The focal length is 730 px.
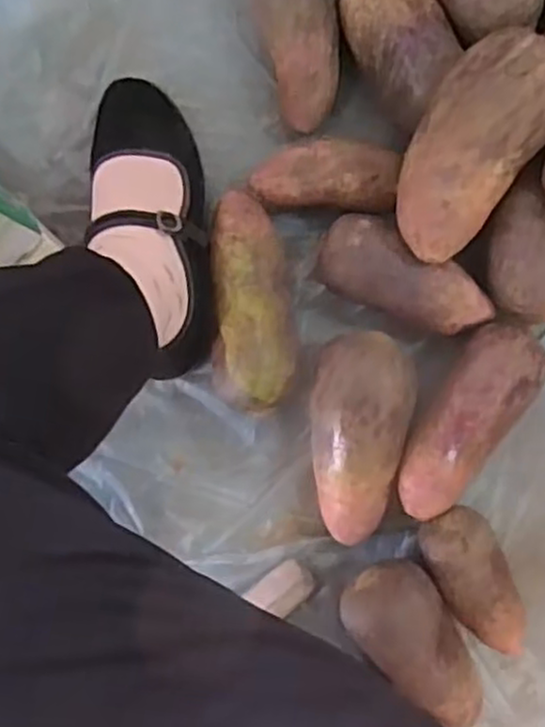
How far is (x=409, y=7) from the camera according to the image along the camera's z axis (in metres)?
0.56

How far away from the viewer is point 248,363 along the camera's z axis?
565 mm

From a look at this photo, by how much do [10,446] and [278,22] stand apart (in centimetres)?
43.6

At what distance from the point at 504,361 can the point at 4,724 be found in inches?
16.77

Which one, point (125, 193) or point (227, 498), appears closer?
point (125, 193)

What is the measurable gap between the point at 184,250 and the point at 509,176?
24.8 centimetres

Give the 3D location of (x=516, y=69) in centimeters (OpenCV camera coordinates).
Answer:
(16.7, -20.1, 50.1)

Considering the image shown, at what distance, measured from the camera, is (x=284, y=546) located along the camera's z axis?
63.2 centimetres

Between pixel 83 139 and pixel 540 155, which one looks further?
pixel 83 139

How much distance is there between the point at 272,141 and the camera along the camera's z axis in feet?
2.11

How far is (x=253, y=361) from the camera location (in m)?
0.56

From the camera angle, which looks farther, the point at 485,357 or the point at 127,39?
the point at 127,39

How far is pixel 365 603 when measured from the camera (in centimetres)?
57.1

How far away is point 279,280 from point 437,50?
211 millimetres

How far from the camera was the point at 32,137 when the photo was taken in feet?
2.10

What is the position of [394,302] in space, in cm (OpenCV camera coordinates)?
(9.7, -4.8, 58.1)

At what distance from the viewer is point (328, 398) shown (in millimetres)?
570

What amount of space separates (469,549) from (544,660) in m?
0.16

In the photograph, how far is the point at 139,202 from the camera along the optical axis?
58.0 centimetres

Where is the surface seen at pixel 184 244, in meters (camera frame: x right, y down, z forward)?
(-0.068, -0.092, 0.569)

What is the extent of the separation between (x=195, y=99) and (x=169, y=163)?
0.08 m
